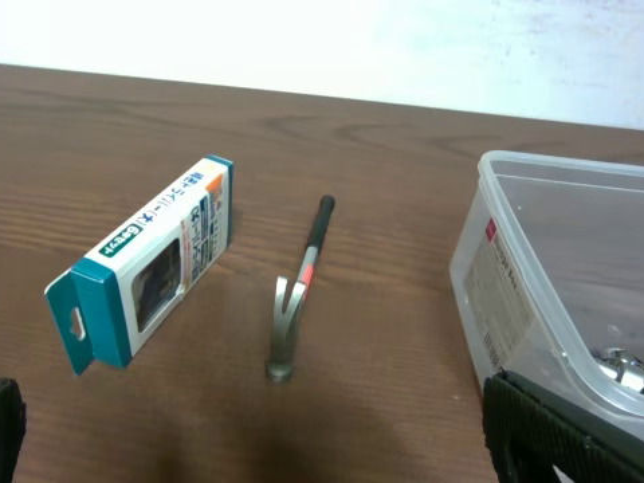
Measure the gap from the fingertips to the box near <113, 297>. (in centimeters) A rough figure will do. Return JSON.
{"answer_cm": 15}
